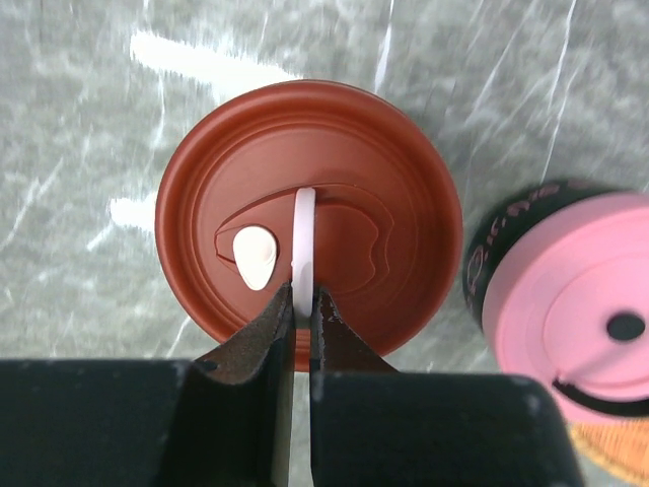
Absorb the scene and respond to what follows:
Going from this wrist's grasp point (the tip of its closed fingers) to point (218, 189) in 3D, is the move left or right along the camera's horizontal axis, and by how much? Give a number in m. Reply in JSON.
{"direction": "left", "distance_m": 0.031}

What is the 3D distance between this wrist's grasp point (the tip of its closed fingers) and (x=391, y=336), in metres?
0.038

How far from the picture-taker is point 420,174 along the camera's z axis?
0.446 ft

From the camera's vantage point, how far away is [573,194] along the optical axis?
0.201 m

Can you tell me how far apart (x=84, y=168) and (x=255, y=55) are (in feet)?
0.407

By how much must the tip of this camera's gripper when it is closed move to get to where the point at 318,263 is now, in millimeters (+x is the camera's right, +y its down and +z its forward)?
(4, -11, -4)

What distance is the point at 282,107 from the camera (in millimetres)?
129

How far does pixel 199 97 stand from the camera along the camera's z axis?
0.226 m

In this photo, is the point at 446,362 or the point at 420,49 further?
the point at 446,362

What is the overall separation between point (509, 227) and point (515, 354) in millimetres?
66

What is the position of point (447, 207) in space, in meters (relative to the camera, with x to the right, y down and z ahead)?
(0.043, -0.013, 0.137)

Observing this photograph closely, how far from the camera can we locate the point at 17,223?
251mm

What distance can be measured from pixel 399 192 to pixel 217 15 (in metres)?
0.152

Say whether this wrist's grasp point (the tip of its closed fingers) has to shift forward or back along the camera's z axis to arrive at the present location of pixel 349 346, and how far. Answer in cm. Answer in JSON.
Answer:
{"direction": "back", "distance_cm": 6.1}

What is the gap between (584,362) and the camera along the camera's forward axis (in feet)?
0.656

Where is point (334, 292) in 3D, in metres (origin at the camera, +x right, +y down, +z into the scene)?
(0.004, 0.018, 0.150)

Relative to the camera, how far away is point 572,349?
197mm

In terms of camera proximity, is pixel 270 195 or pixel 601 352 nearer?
pixel 270 195

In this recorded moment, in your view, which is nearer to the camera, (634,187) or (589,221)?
(589,221)

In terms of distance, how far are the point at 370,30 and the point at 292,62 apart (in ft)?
0.149

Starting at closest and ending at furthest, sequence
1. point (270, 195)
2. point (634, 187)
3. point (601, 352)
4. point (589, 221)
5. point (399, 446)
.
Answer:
point (399, 446)
point (270, 195)
point (589, 221)
point (601, 352)
point (634, 187)

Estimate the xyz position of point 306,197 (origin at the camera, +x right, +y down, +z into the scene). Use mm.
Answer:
(-5, -16, 132)

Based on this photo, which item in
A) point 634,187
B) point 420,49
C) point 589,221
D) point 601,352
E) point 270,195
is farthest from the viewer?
point 634,187

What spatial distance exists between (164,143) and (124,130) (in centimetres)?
2.4

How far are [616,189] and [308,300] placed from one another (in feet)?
0.583

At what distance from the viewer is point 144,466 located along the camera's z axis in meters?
0.029

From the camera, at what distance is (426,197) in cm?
13.9
